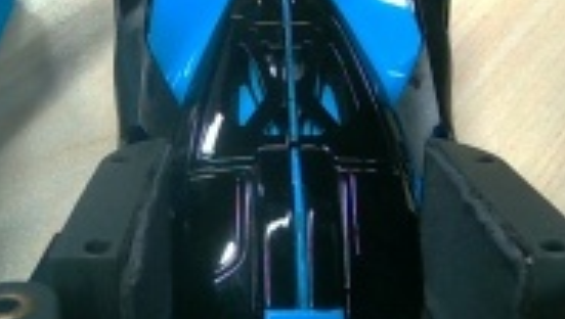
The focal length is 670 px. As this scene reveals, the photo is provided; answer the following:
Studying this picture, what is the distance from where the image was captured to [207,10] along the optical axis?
0.434 ft

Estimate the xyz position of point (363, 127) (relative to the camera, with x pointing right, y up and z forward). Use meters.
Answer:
(0.013, 0.005, 0.114)

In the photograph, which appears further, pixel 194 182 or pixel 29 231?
pixel 29 231

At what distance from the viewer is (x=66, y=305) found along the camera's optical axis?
6.8 cm

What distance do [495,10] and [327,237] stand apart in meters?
0.10

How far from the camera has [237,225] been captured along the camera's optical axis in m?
0.10

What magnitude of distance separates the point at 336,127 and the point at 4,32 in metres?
0.09

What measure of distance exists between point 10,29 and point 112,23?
0.03 m

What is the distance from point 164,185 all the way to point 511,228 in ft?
0.14

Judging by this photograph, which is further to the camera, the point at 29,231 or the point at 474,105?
the point at 474,105

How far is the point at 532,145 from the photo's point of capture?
156mm

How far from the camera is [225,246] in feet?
0.31

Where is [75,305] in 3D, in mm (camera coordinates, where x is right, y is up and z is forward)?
(-22, -15, 69)

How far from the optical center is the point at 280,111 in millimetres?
115

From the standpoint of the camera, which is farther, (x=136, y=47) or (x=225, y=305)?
(x=136, y=47)

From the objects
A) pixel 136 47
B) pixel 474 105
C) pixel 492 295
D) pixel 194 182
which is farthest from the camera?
pixel 474 105

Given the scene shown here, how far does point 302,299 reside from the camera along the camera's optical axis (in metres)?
0.10

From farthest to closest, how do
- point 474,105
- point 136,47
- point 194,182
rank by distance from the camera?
point 474,105, point 136,47, point 194,182

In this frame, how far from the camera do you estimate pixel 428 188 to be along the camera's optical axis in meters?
0.09

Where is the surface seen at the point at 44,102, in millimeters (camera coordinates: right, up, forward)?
(-55, 13, 150)

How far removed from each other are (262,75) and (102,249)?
0.191ft

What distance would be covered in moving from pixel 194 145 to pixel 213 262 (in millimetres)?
27

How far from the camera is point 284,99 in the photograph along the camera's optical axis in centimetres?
11.7
